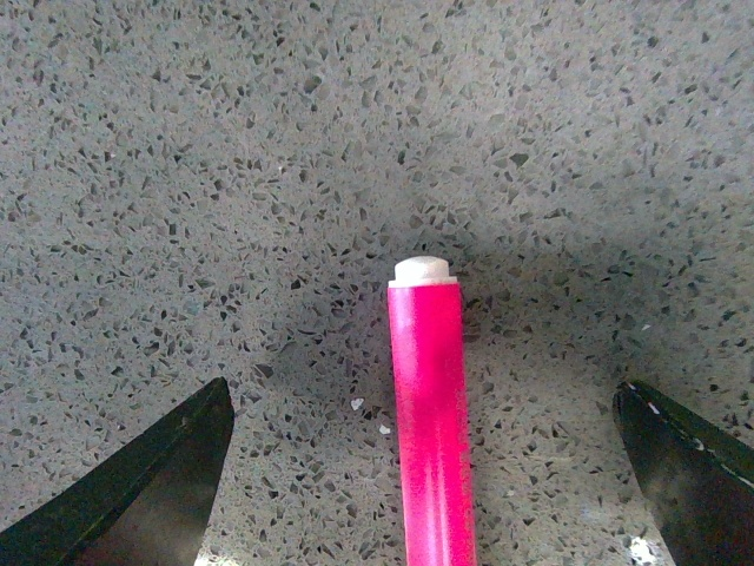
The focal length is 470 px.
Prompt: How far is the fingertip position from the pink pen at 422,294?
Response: Looks like 2 cm.

